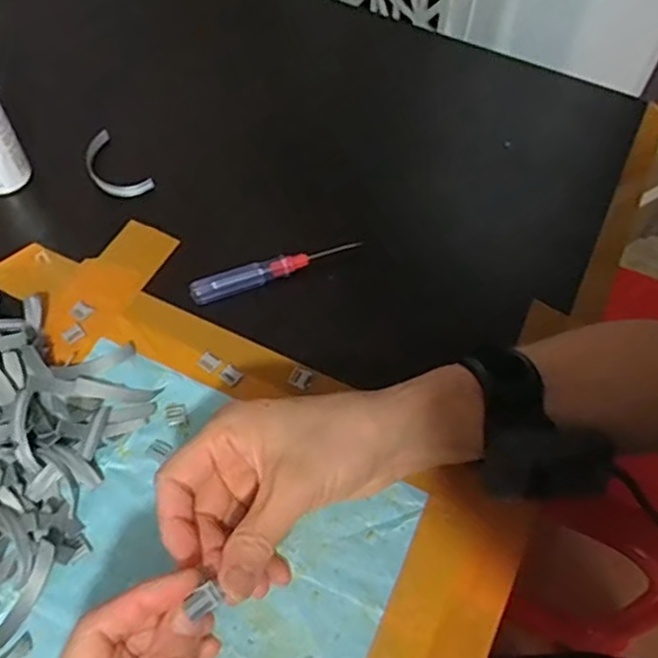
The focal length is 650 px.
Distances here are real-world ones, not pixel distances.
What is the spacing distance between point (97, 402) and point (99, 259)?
0.366ft

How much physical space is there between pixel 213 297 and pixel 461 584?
0.774 ft

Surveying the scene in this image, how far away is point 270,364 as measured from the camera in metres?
0.42

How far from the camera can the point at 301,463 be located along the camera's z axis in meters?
0.30

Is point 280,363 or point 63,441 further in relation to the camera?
point 280,363

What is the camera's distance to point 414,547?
0.36m

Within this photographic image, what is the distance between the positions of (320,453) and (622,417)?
182mm

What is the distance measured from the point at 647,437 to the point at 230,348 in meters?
0.26

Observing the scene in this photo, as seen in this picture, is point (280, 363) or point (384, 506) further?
point (280, 363)

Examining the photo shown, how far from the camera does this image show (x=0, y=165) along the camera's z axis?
1.521 feet

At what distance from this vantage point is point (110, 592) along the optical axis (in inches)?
13.57

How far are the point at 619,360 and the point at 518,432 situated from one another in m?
0.09

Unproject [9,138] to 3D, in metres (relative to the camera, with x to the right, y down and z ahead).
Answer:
(-0.226, -0.134, 0.459)

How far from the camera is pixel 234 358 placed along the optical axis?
0.42 meters

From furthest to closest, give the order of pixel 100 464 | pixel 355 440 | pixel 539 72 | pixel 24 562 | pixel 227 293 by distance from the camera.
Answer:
pixel 539 72, pixel 227 293, pixel 100 464, pixel 24 562, pixel 355 440

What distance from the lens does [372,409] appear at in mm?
320

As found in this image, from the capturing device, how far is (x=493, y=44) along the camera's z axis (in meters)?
0.74

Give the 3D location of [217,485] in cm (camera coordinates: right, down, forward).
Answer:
(-5.6, 7.8, 32.6)

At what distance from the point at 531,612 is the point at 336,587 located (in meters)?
0.69

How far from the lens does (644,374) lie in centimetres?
37.3

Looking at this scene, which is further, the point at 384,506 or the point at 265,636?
the point at 384,506

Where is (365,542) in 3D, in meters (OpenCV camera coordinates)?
(0.020, 0.119, 0.365)

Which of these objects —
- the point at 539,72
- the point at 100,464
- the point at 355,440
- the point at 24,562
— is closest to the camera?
the point at 355,440
